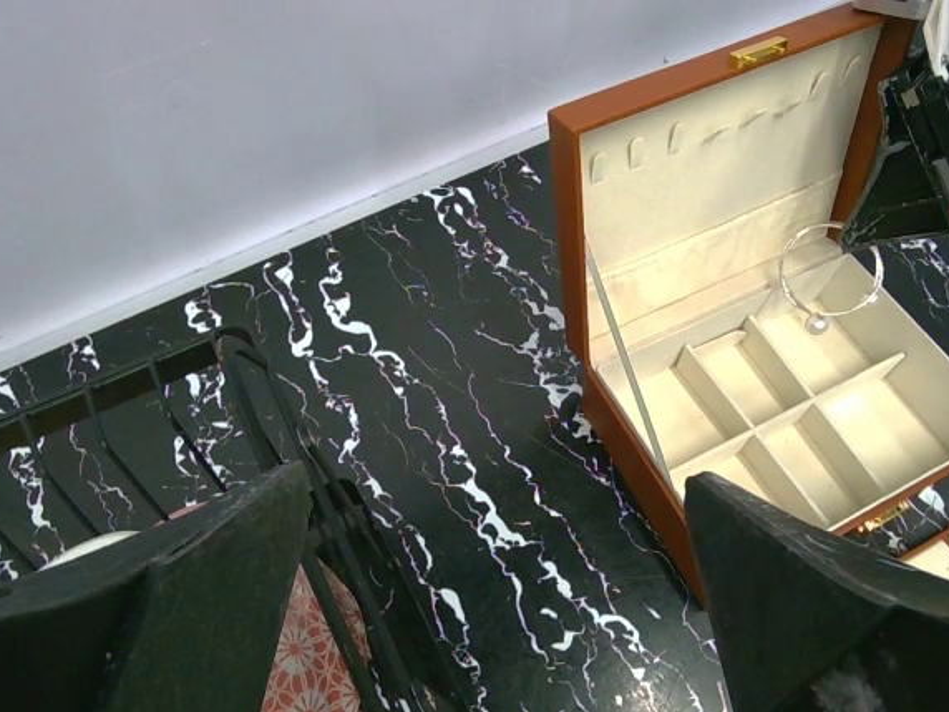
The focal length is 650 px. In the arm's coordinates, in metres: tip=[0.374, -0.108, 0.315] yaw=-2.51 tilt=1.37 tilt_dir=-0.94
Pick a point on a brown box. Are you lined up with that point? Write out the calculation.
Brown box: at (691, 166)
Going straight down, the gripper lands at: (509, 661)
Offset right in the image ≈ 0.110 m
Offset up in the image ≈ 0.259 m
Image right, in the arm's axes = (cos(yaw), sin(yaw)) = (cos(-2.51), sin(-2.51)) = (-0.807, -0.590)
Image up, in the arm's axes = (-sin(yaw), cos(yaw)) = (0.590, -0.807)
Move = offset right × image right + offset up × image up = 0.110 × (-0.807, -0.590) + 0.259 × (0.590, -0.807) = (0.064, -0.274) m
Goal = tip + move = (0.374, -0.108) + (0.064, -0.274) = (0.438, -0.382) m
Length of the move = √(0.064² + (-0.274)²) = 0.281 m
Lined up (within 0.02 m)? 0.281 ≥ 0.02, so no
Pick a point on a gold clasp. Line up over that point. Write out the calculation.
Gold clasp: at (749, 57)
Going straight down, the gripper lands at: (509, 661)
Offset right in the image ≈ 0.125 m
Offset up in the image ≈ 0.264 m
Image right, in the arm's axes = (cos(yaw), sin(yaw)) = (cos(-2.51), sin(-2.51)) = (-0.807, -0.590)
Image up, in the arm's axes = (-sin(yaw), cos(yaw)) = (0.590, -0.807)
Move = offset right × image right + offset up × image up = 0.125 × (-0.807, -0.590) + 0.264 × (0.590, -0.807) = (0.055, -0.287) m
Goal = tip + move = (0.374, -0.108) + (0.055, -0.287) = (0.429, -0.395) m
Length of the move = √(0.055² + (-0.287)²) = 0.292 m
Lined up before the move (within 0.02 m)? 0.292 ≥ 0.02, so no
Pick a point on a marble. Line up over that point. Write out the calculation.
Marble: at (410, 327)
Going straight down, the gripper lands at: (509, 661)
Offset right in the image ≈ -0.082 m
Offset up in the image ≈ 0.254 m
Image right, in the arm's axes = (cos(yaw), sin(yaw)) = (cos(-2.51), sin(-2.51)) = (-0.807, -0.590)
Image up, in the arm's axes = (-sin(yaw), cos(yaw)) = (0.590, -0.807)
Move = offset right × image right + offset up × image up = -0.082 × (-0.807, -0.590) + 0.254 × (0.590, -0.807) = (0.216, -0.157) m
Goal = tip + move = (0.374, -0.108) + (0.216, -0.157) = (0.590, -0.265) m
Length of the move = √(0.216² + (-0.157)²) = 0.267 m
Lined up before the move (within 0.02 m)? 0.267 ≥ 0.02, so no
